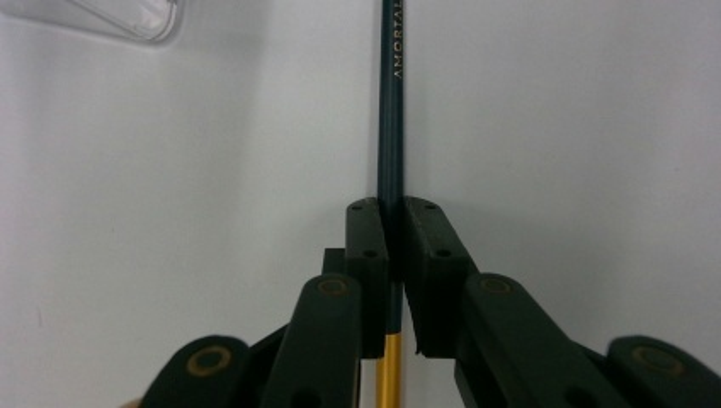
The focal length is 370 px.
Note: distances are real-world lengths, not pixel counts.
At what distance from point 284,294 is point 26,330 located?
94 millimetres

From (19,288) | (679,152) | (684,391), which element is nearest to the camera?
(684,391)

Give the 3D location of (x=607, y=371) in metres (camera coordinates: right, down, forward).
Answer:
(0.036, 0.025, 0.053)

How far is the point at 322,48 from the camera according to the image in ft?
0.353

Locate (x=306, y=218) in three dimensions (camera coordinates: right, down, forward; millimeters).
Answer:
(-16, 5, 115)

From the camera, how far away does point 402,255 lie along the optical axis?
9.4cm

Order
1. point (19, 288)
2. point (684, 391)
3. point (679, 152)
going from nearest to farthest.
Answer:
point (684, 391), point (679, 152), point (19, 288)

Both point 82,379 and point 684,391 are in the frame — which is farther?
point 82,379

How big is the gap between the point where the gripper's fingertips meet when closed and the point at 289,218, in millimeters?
32

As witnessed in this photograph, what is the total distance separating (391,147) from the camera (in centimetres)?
10.6

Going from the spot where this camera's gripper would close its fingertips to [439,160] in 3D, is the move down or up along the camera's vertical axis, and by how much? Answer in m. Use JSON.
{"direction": "up", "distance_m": 0.019}

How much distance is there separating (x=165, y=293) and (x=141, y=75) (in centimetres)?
7.0

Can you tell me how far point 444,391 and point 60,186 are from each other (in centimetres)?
14.0

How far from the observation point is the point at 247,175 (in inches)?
4.50

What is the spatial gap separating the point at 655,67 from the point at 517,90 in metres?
0.038

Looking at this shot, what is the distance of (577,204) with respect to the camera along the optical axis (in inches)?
4.25

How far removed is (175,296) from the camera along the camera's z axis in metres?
0.121

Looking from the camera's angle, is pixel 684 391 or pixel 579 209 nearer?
pixel 684 391

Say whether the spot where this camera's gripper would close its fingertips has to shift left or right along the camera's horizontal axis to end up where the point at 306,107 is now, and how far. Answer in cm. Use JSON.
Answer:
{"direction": "left", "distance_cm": 2.6}

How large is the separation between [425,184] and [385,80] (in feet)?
0.106

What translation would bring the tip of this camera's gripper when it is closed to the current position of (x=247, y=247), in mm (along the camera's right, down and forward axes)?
(-46, 8, 5)

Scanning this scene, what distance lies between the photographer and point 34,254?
0.405 ft

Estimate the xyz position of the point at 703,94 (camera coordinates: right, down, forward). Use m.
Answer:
(0.096, -0.030, 0.102)

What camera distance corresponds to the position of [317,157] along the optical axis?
112 mm

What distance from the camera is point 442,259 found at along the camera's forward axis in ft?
0.227

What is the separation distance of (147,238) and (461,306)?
10.2 centimetres

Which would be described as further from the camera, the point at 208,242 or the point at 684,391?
the point at 208,242
